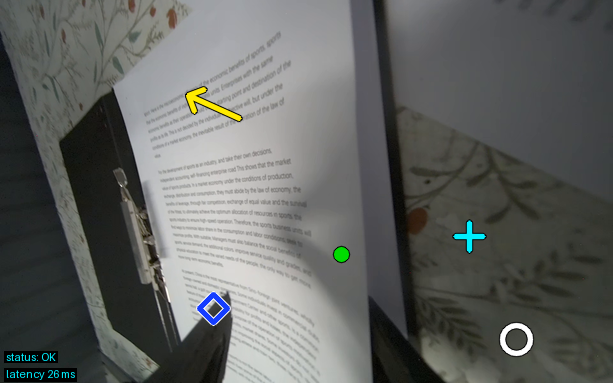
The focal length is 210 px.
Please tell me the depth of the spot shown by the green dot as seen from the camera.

0.103 metres.

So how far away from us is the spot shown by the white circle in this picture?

0.075 metres.

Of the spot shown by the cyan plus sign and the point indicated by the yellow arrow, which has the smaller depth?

The spot shown by the cyan plus sign.

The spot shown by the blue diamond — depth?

0.083 metres.

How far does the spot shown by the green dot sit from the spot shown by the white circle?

0.065 metres.

